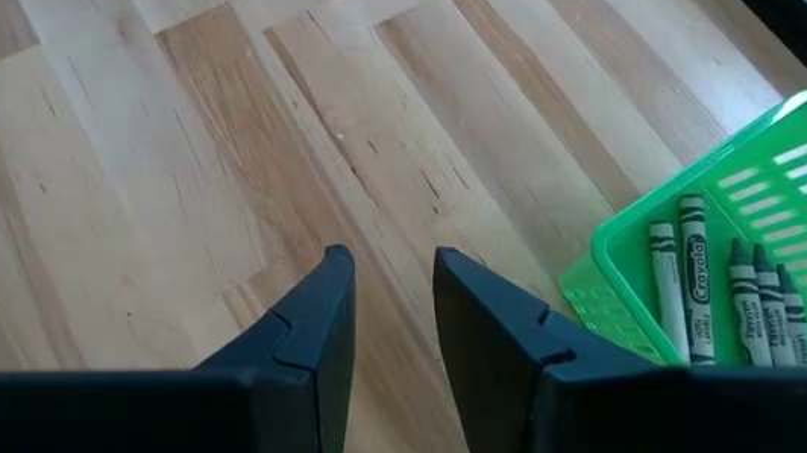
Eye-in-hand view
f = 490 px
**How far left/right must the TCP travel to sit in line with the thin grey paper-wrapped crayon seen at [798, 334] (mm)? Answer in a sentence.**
I need to move sideways to line up with the thin grey paper-wrapped crayon seen at [798, 334], and the move is 167 mm to the right.

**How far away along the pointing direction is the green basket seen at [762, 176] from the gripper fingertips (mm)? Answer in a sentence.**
Projected onto the approach axis, the distance from the fingertips to the green basket seen at [762, 176] comes to 92 mm.

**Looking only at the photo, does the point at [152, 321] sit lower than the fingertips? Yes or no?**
Yes.

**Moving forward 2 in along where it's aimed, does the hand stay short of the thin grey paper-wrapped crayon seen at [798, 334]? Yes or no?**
yes

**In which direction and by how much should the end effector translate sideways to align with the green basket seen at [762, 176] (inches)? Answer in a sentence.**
Measured left/right from the fingertips, the green basket seen at [762, 176] sits 6.1 in to the right.

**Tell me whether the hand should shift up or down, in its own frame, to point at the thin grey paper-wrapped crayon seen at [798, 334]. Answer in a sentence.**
To aim directly at the thin grey paper-wrapped crayon seen at [798, 334], the end effector must shift, in its own frame, down.

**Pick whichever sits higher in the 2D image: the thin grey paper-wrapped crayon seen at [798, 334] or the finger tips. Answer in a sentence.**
In the 2D image, the finger tips appear higher than the thin grey paper-wrapped crayon seen at [798, 334].

